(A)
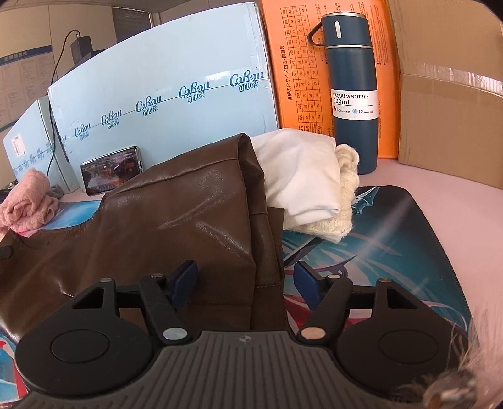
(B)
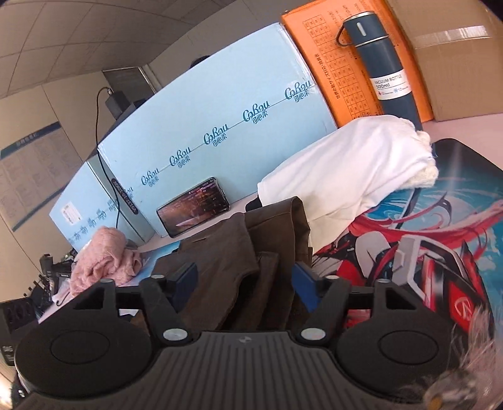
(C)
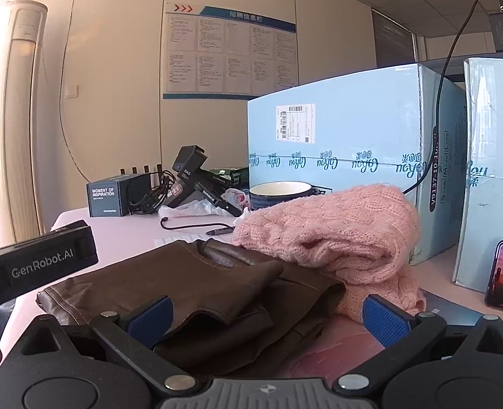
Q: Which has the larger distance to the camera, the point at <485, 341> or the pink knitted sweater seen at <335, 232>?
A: pink knitted sweater seen at <335, 232>
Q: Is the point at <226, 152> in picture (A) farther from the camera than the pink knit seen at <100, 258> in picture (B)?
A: no
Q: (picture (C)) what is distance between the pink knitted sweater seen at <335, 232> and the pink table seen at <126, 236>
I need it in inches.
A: 17.6
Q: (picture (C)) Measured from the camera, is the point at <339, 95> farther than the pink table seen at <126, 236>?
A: no
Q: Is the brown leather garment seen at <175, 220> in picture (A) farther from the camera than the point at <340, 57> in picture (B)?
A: no
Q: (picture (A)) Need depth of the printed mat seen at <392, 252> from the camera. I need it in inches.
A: 6.7
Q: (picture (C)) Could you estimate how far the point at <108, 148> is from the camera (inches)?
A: 70.1
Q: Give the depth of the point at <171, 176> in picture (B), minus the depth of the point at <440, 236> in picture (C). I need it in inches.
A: 3.6
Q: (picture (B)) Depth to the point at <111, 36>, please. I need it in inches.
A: 80.0
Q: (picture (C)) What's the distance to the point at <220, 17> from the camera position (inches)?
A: 78.9
